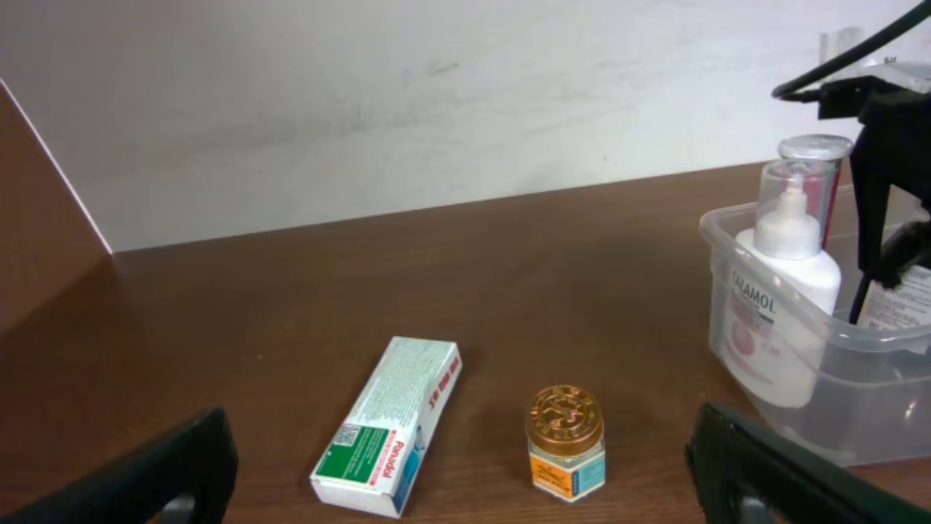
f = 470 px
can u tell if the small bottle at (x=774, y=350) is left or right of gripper right
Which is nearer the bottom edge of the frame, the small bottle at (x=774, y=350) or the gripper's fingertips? the gripper's fingertips
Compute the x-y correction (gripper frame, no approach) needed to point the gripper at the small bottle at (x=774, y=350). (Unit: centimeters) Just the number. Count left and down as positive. -16.9, 8.4
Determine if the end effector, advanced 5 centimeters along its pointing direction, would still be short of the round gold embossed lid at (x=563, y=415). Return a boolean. true
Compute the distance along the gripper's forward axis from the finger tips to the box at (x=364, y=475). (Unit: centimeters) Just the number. 10.9
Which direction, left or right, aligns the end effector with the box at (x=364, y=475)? left
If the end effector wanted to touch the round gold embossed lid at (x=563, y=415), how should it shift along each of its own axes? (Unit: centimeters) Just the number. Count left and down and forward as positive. -5.0, 10.4, 11.2
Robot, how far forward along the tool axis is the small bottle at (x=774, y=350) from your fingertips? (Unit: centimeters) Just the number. 14.0
